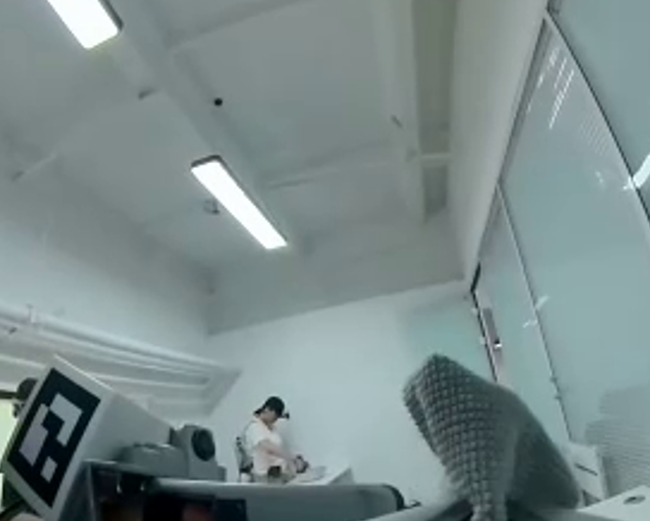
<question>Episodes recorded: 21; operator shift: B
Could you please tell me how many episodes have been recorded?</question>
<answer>21 episodes have been recorded.</answer>
<question>Report the depth value at the person @ x=273, y=436.</question>
<answer>3.45 m</answer>
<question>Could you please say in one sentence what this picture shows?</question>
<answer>It shows a bright white room seen from a low angle, with a seated person in the background and a grey textured cloth and some equipment in the foreground.</answer>
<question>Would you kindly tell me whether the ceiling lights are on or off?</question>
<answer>The ceiling lights are on.</answer>
<question>Tell me if pixel x=567, y=374 is beyond 3 m from the camera. Answer yes or no.</question>
<answer>No</answer>
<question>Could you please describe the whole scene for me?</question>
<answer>This is a tilted, upward view of a white room with long ceiling lights and glass panels along the right side. A person in a dark cap and a light top sits in the background near the far wall. In the foreground there is a grey textured cloth on the right and a black-and-white square marker on the left.</answer>
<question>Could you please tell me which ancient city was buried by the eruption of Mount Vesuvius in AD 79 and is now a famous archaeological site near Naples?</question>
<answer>Pompeii</answer>
